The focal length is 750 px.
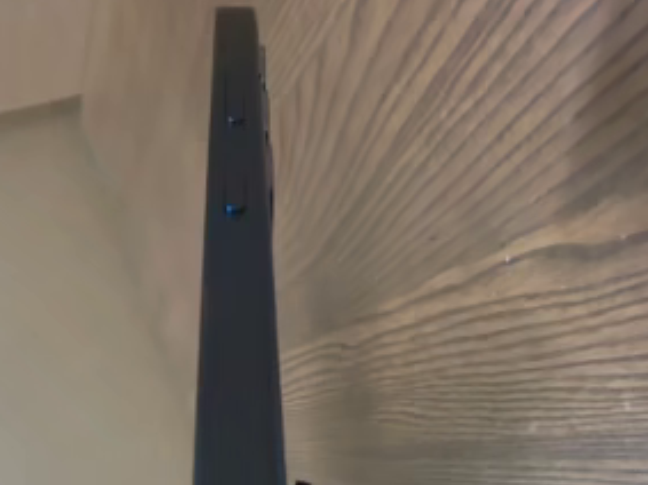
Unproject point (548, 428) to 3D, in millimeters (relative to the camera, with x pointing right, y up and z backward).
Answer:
(85, -72, -288)

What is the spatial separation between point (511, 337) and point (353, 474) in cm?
22.4

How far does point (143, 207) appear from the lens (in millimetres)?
770

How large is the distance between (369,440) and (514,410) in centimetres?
15.0

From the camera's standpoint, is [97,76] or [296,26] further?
[97,76]

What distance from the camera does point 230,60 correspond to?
128mm

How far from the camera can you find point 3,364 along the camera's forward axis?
82.7 centimetres

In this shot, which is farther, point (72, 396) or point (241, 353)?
point (72, 396)

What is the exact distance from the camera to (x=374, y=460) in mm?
440

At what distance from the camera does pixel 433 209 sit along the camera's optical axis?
0.31 metres

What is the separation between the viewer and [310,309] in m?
0.46

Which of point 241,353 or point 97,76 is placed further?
point 97,76

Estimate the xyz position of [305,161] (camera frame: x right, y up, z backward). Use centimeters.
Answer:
(-1.1, 4.3, -40.3)

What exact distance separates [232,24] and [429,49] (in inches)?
6.40

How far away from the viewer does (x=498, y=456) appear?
1.066 ft

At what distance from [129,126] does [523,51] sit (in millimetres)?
539

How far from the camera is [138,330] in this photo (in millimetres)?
894
